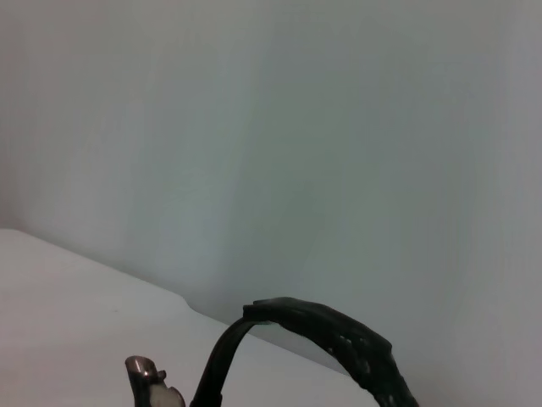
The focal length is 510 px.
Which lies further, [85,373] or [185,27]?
[185,27]

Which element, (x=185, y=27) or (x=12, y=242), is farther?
(x=12, y=242)

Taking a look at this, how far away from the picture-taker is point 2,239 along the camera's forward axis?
2.648ft

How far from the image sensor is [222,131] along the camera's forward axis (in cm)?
61.1

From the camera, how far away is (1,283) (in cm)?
62.3

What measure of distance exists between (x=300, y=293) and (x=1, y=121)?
62.2 cm

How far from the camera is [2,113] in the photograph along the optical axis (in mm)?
864

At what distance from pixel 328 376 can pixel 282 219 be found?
0.174 meters

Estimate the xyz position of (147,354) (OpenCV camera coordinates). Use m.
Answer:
(-0.122, 0.142, 0.488)

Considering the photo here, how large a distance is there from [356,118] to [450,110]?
92mm

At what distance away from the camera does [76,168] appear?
0.773 meters

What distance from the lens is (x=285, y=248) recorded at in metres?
0.574

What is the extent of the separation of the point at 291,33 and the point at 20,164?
1.792 feet

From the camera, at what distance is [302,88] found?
1.788ft

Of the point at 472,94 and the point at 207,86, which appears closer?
the point at 472,94

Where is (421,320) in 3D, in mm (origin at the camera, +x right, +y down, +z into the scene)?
(138, 110, 491)

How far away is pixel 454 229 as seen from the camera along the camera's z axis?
0.470 metres

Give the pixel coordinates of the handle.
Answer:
(339, 340)
